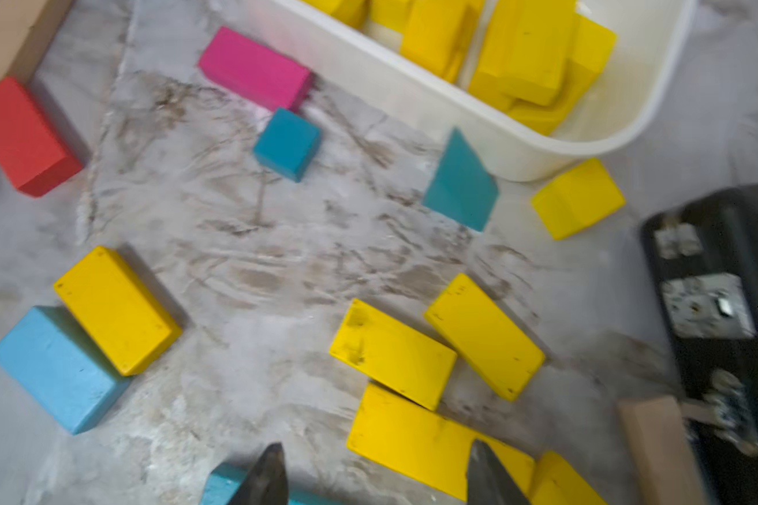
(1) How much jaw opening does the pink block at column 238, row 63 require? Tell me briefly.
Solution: Somewhere near 3.0 centimeters.
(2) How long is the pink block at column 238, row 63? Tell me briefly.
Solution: 6.2 centimeters.
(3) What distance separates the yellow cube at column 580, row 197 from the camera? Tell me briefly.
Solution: Looks like 20.8 centimeters.
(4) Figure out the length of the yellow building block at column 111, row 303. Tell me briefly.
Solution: About 6.1 centimeters.
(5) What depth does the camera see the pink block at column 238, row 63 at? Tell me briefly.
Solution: Depth: 22.7 centimeters.
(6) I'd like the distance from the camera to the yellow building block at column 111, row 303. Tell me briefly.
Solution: Approximately 19.5 centimeters.
